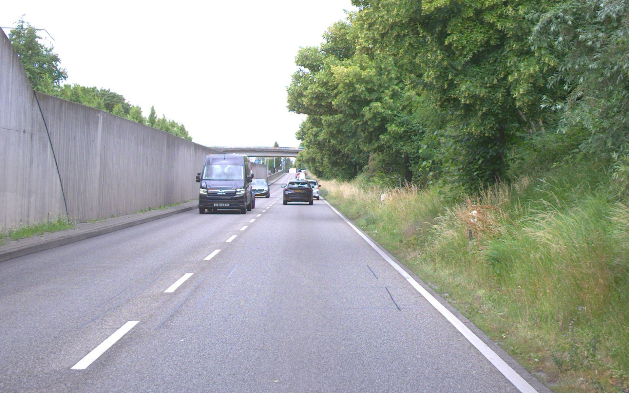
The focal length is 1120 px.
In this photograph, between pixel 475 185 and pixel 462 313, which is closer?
pixel 462 313

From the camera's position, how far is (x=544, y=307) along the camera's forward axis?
503 inches

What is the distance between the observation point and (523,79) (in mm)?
20764

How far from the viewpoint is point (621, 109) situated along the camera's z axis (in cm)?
1696

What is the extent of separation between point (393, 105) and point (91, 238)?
1644 cm

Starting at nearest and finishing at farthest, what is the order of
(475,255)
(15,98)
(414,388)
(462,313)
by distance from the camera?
1. (414,388)
2. (462,313)
3. (475,255)
4. (15,98)

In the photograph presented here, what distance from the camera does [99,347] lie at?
10.1m

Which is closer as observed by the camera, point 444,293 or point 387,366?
point 387,366

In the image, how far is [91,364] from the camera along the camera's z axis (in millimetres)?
9232

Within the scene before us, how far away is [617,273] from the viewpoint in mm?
11105

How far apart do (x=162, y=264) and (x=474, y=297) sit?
7305 millimetres

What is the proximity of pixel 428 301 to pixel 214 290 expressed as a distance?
3.02m

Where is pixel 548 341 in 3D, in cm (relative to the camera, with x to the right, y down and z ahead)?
(215, 135, 1022)

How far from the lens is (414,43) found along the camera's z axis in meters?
22.3

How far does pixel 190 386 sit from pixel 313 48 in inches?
1425

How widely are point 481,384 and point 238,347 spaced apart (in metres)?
2.65

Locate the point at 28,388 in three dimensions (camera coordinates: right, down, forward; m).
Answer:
(-2.07, 1.41, 8.15)

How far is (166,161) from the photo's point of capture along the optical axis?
150 ft

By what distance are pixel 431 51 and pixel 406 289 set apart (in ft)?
25.4

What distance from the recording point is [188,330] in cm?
1117

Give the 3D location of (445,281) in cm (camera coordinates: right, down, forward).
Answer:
(196, 131, 1654)

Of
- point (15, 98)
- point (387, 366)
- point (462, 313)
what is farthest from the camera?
point (15, 98)
